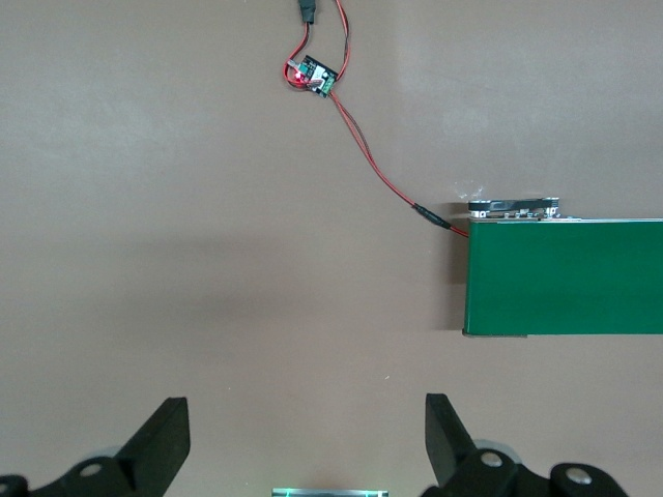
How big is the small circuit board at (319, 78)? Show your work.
Physical span ~ 4.9 cm
Endpoints: (299, 66), (332, 86)
Apparent span = sqrt((332 - 299)**2 + (86 - 66)**2) = 39 px
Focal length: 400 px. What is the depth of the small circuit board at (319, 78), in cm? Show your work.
Distance from the camera = focal length * physical span / apparent span = 400 * 4.9 / 39 = 50.3 cm
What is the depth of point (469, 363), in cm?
60.9
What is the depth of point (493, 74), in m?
0.52
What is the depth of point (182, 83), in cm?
53.7
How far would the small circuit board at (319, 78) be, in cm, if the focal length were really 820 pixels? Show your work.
Distance from the camera = focal length * physical span / apparent span = 820 * 4.9 / 39 = 103.0 cm
